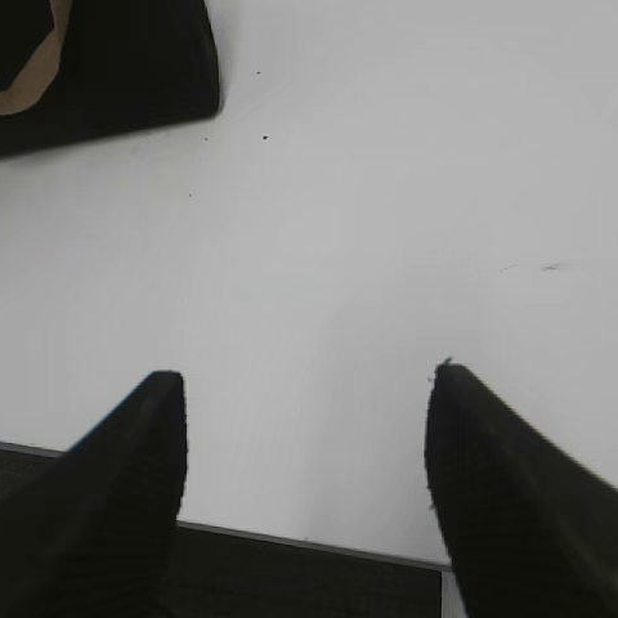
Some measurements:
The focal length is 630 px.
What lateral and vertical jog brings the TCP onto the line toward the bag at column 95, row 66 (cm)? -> 12.8 centimetres left and 3.3 centimetres up.
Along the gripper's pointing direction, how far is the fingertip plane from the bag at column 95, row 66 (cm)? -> The bag at column 95, row 66: 32.5 centimetres.
